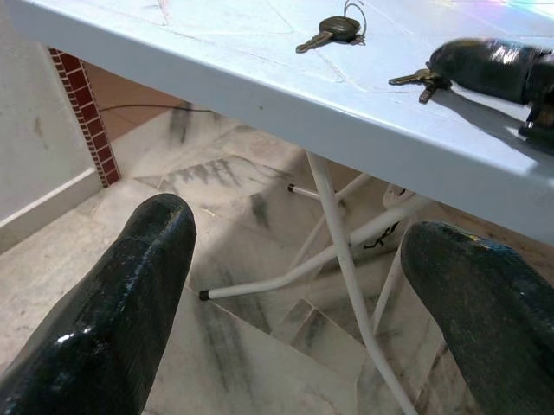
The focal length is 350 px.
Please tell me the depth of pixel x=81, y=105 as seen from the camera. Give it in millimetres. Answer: 966 mm
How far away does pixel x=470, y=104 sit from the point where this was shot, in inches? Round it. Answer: 9 in
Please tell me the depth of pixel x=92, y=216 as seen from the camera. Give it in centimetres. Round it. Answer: 108 cm
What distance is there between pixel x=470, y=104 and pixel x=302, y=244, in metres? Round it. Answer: 0.83 m
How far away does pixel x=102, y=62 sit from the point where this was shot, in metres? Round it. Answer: 0.32 m
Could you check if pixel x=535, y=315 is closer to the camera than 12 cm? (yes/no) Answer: yes
